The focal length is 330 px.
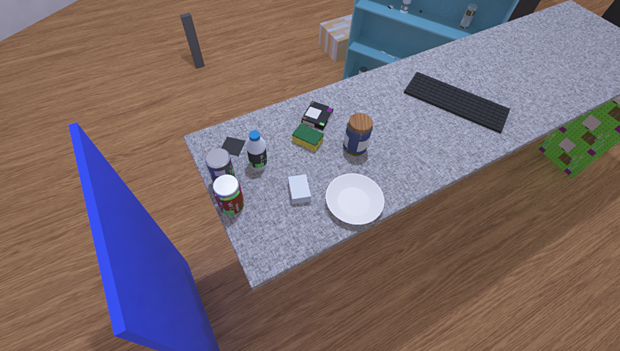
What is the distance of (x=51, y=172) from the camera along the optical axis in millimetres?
2049

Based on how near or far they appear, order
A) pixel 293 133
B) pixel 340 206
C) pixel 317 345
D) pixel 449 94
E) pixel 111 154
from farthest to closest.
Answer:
pixel 111 154 > pixel 317 345 > pixel 449 94 > pixel 293 133 > pixel 340 206

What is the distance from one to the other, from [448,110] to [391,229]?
3.093 feet

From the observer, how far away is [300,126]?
106.1cm

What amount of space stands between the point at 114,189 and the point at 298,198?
52.5cm

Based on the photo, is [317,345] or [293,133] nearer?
[293,133]

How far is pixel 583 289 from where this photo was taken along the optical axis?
1.78 metres

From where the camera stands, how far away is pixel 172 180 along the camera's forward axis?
2.05 metres

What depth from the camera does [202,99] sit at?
2.46 m

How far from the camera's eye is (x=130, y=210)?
101.8 centimetres

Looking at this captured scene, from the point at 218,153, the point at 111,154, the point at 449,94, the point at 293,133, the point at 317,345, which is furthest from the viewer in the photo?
the point at 111,154

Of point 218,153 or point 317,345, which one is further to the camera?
point 317,345

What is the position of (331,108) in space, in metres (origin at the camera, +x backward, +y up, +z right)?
(-1.128, 0.229, 0.074)

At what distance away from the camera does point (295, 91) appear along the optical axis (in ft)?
8.36

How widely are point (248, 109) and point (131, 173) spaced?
890mm

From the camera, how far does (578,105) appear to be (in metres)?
1.22

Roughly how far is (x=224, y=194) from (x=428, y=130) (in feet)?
2.34

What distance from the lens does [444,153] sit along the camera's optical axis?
106.9 centimetres

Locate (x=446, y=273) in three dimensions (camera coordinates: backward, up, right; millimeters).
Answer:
(-1800, -538, 746)

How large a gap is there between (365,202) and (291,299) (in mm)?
962

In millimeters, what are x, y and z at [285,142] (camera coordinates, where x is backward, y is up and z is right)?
(-1065, 108, -79)

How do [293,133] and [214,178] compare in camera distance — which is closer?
[214,178]

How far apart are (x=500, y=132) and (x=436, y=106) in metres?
0.23
